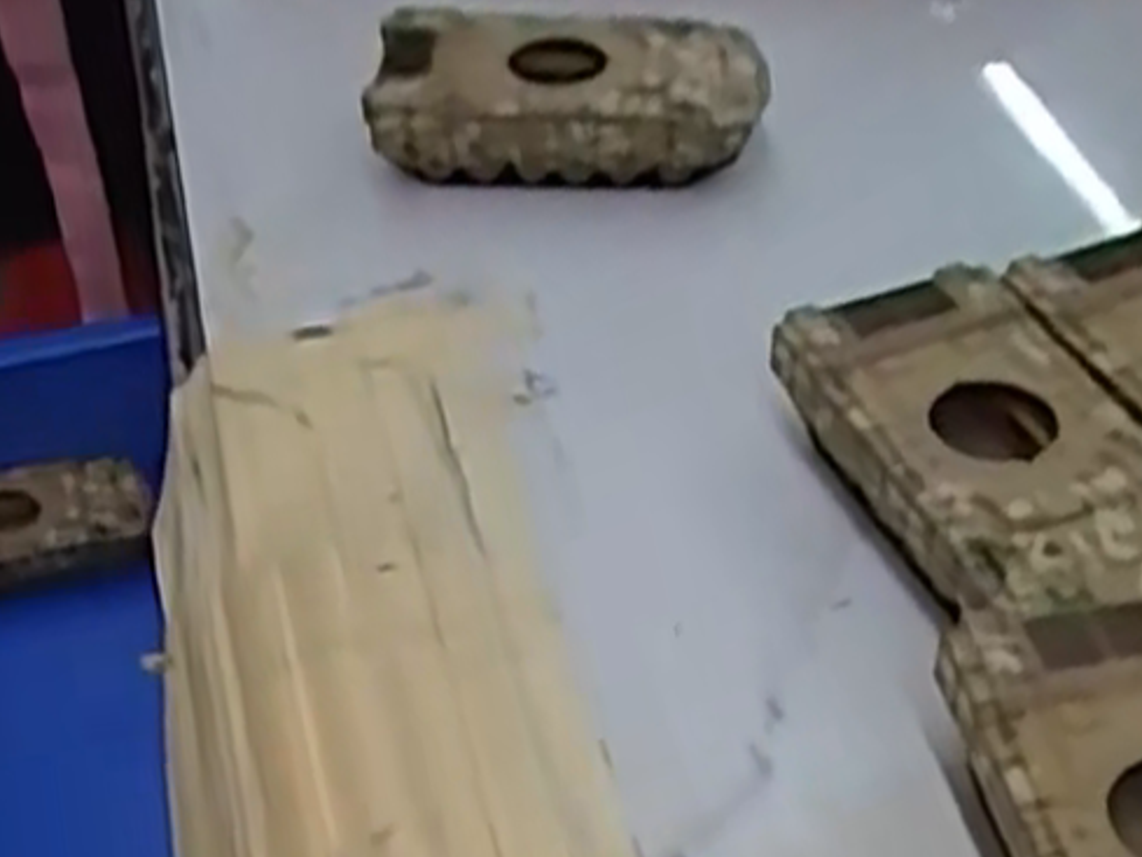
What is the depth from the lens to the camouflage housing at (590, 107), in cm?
45.5
